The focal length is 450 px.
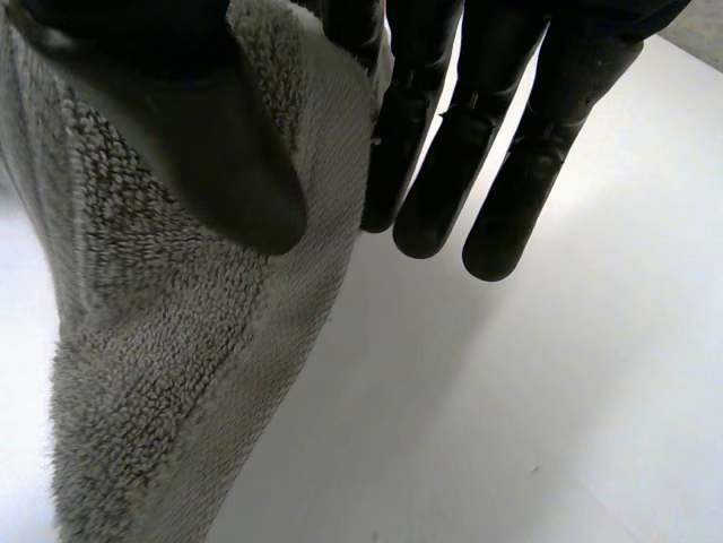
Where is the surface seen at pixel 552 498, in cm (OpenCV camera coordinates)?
(10.7, 12.6, 24.2)

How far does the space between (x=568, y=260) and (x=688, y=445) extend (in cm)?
13.1

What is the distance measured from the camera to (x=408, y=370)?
263mm

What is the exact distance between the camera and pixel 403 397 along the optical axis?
25.5cm

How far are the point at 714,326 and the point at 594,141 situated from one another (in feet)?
0.543

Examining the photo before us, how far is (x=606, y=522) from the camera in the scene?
0.784 feet

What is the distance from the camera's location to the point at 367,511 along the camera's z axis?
226 millimetres

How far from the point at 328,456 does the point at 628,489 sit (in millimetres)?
172

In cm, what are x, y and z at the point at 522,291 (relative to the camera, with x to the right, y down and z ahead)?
(11.1, 1.6, 29.8)

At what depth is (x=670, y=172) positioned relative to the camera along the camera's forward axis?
14.38 inches

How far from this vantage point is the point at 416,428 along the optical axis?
24.9 cm

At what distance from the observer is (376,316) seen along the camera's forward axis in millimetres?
276

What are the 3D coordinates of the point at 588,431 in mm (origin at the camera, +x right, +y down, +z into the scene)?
(136, 97, 261)

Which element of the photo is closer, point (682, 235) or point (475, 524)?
point (475, 524)

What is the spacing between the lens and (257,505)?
0.726 feet

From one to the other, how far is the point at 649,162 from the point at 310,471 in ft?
1.170

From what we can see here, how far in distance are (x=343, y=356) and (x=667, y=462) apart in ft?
0.655

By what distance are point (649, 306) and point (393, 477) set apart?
213 mm

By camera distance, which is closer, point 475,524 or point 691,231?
point 475,524

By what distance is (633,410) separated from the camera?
0.271 meters
